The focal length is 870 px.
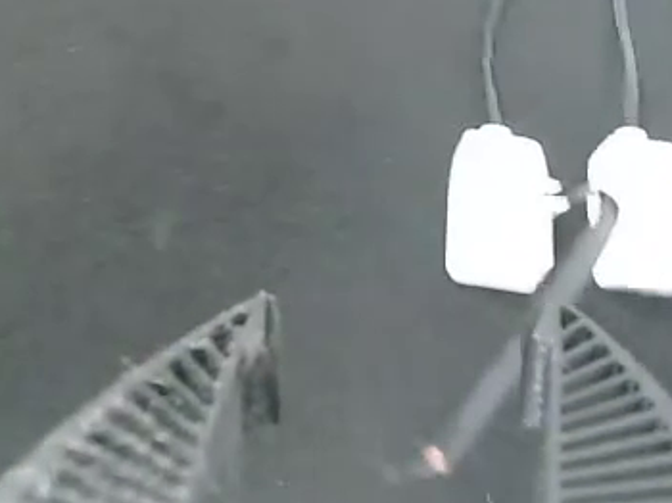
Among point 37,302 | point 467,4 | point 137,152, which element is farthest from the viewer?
point 467,4

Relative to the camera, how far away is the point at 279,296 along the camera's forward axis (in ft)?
0.841

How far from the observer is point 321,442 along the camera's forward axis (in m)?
0.241

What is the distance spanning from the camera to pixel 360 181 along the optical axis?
0.275 m

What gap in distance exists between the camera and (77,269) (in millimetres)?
253

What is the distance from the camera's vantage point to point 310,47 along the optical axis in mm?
295

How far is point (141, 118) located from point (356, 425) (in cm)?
11.7

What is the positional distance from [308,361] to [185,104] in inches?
3.69

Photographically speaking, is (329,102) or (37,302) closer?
(37,302)

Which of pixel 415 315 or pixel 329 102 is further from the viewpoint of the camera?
pixel 329 102

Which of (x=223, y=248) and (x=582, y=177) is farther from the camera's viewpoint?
(x=582, y=177)

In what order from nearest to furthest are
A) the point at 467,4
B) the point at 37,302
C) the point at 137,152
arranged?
1. the point at 37,302
2. the point at 137,152
3. the point at 467,4

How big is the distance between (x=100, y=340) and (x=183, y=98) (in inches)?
3.28

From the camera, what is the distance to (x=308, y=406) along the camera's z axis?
24.4 cm

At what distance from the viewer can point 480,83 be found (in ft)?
0.975

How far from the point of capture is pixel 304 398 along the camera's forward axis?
0.805ft

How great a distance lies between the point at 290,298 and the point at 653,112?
0.485 feet

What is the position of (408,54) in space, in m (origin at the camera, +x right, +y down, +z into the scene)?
(0.025, -0.068, 0.298)

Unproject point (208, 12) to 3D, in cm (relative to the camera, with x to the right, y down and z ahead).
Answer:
(-4.4, -8.3, 29.6)

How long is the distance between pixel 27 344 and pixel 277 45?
0.126 m

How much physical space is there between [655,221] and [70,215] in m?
0.177

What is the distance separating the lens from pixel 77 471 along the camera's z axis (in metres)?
0.093

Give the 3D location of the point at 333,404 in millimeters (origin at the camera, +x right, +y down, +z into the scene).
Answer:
(-1, 42, 245)
